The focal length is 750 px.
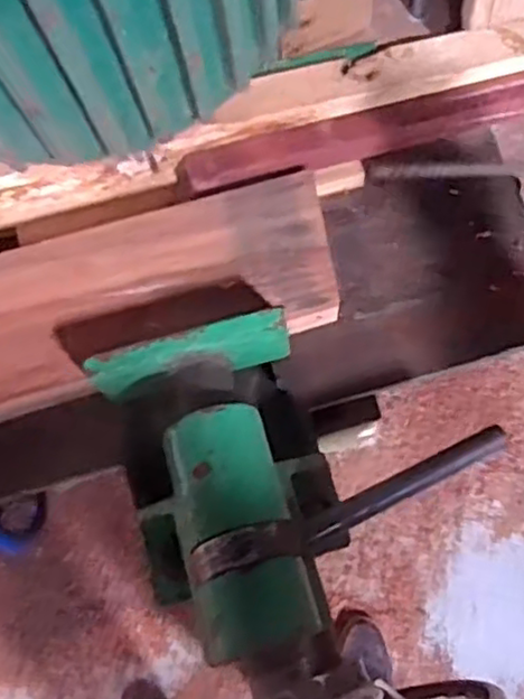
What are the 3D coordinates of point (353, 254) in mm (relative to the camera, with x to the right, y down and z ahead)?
(71, -71, 554)

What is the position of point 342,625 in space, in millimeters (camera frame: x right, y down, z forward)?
(143, 475, 1274)

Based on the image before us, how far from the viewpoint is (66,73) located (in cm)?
23.8

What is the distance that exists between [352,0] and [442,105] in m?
1.016

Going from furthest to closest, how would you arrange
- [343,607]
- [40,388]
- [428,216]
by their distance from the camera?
[343,607] > [428,216] > [40,388]

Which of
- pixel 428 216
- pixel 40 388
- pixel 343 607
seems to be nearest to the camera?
pixel 40 388

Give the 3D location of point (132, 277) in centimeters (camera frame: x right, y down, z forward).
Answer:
(-7.9, -4.6, 49.0)

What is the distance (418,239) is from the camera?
0.545 metres

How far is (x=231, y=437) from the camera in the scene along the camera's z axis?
416 mm

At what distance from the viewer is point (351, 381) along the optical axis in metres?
0.525

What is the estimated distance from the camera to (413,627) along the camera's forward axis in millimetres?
1255

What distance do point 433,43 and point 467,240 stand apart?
0.455 feet

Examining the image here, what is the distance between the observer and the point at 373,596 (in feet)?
4.193

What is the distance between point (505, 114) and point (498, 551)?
3.140 ft

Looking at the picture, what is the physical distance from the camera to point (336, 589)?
1.297 m

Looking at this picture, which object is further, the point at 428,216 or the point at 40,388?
the point at 428,216

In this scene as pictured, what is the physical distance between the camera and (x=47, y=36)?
0.721 ft

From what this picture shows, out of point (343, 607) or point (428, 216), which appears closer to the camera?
point (428, 216)

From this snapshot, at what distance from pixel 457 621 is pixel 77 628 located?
2.116 feet

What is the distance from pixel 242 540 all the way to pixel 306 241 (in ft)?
0.661

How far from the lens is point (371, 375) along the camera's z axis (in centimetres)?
52.5

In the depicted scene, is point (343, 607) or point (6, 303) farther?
point (343, 607)

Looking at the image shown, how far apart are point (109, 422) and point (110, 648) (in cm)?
91.2
